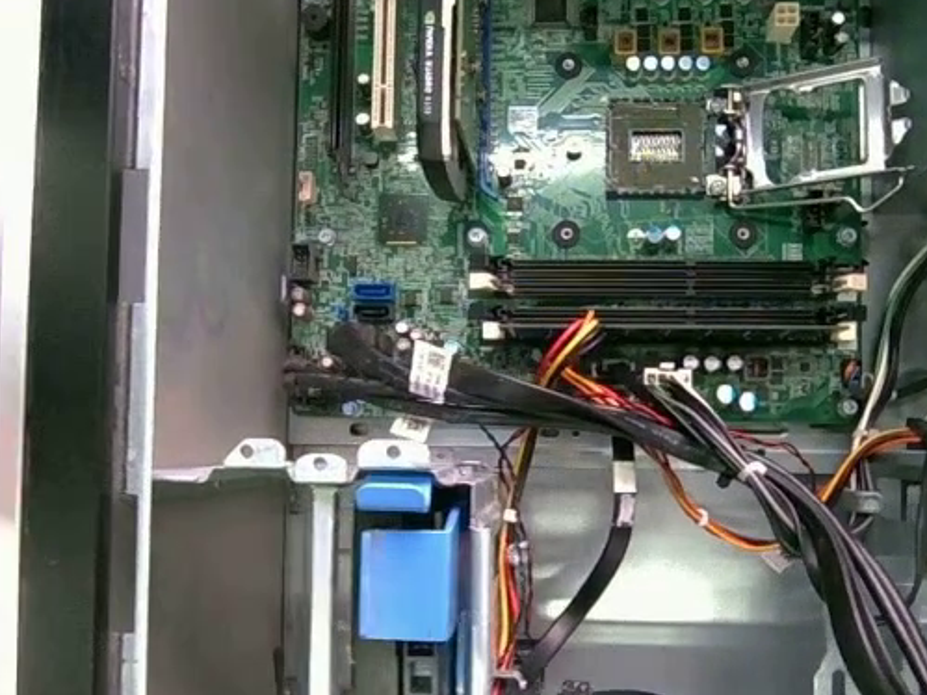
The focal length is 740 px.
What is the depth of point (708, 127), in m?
0.31
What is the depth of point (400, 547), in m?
0.18
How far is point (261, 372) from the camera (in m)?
0.29
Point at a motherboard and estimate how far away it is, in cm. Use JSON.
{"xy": [515, 134], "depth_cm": 31.9}
